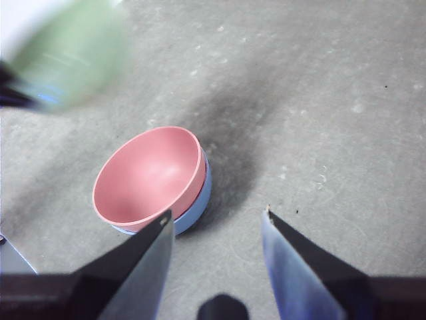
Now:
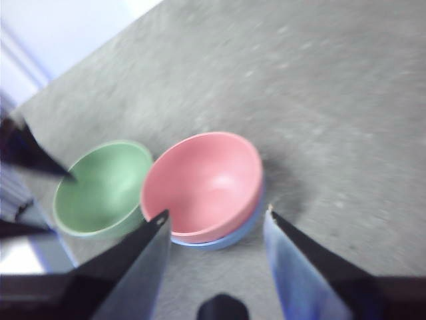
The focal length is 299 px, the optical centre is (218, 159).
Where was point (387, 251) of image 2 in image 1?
[326, 209]
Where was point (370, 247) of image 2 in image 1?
[312, 209]
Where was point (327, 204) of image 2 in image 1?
[272, 178]
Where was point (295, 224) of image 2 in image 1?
[246, 201]
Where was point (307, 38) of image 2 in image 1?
[243, 33]
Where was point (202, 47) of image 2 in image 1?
[147, 54]
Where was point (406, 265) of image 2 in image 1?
[344, 218]
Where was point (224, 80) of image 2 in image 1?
[171, 81]
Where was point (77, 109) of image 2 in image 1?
[31, 130]
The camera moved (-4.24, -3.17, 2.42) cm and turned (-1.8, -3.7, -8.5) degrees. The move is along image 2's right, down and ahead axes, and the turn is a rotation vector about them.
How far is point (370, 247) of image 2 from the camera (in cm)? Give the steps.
Same point in image 1: (312, 209)
Lens distortion: small
Corrected for the turn = (312, 209) rotated by (1.8, 3.7, 8.5) degrees = (325, 215)
Shift in x = 325 - 370 = -45 px
Pixels from centre = 325 - 218 = 107 px
Depth = (focal length · move right - pixels from centre · move ahead) / shift = (299 · (-4.24) - 107 · 2.42) / (-45) = (-1267.76 - 258.94) / (-45) = -1526.7 / (-45) = 33.9 cm
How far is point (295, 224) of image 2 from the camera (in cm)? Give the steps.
Same point in image 1: (246, 201)
Lens distortion: small
Corrected for the turn = (246, 201) rotated by (1.8, 3.7, 8.5) degrees = (260, 197)
Shift in x = 260 - 295 = -35 px
Pixels from centre = 260 - 218 = 42 px
Depth = (focal length · move right - pixels from centre · move ahead) / shift = (299 · (-4.24) - 42 · 2.42) / (-35) = (-1267.76 - 101.64) / (-35) = -1369.4 / (-35) = 39.1 cm
